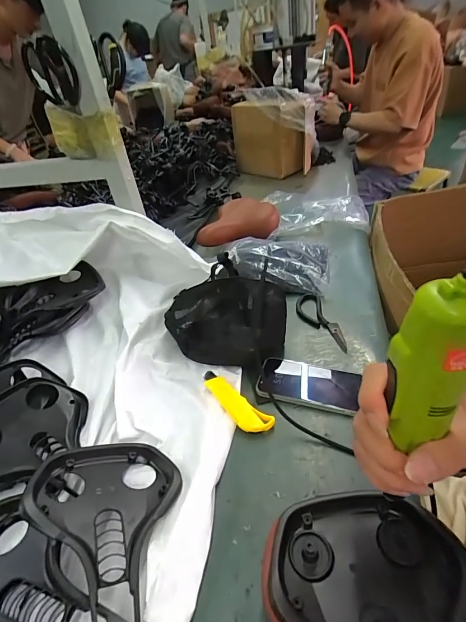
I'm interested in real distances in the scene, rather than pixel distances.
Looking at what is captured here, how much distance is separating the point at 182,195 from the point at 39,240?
56.6 centimetres

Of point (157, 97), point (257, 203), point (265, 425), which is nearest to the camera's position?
point (265, 425)

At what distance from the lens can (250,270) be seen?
2.504ft

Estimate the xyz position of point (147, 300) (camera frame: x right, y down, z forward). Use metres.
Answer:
(-0.176, -0.021, 0.707)

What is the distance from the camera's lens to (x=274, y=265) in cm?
76.1

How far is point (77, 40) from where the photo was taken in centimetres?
56.9

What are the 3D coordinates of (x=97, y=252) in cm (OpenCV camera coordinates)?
(-35.0, -15.1, 88.7)

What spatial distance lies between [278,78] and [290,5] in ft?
1.523

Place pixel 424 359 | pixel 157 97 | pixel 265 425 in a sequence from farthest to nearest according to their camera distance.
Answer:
pixel 157 97 > pixel 265 425 > pixel 424 359

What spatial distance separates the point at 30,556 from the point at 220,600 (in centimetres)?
21.5

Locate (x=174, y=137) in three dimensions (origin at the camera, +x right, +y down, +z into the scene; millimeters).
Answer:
(-220, -651, 1288)

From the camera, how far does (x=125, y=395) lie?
0.550 meters

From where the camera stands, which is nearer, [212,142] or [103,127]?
[103,127]

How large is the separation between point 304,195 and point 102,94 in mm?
674

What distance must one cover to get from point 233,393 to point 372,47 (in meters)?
1.654

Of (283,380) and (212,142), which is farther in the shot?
(212,142)

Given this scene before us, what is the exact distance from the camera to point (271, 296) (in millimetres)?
615

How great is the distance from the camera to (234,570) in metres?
0.382

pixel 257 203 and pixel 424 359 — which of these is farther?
pixel 257 203

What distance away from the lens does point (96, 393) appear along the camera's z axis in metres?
0.577

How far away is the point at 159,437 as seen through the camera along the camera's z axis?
20.24 inches

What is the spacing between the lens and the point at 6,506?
420mm

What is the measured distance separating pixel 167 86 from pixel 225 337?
97.53 inches
